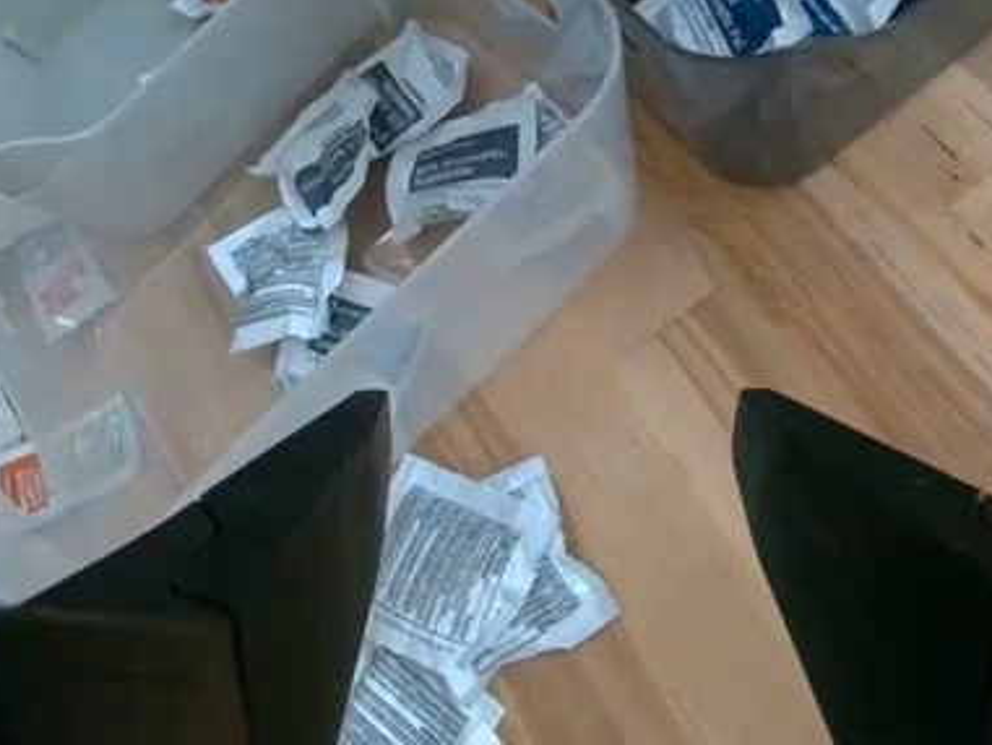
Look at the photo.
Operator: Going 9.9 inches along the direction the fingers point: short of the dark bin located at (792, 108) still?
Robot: No.
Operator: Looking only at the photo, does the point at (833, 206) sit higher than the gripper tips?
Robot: Yes.
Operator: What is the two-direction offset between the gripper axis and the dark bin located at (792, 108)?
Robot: 2.4 inches right; 0.9 inches up.
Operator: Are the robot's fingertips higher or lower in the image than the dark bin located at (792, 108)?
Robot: Lower.
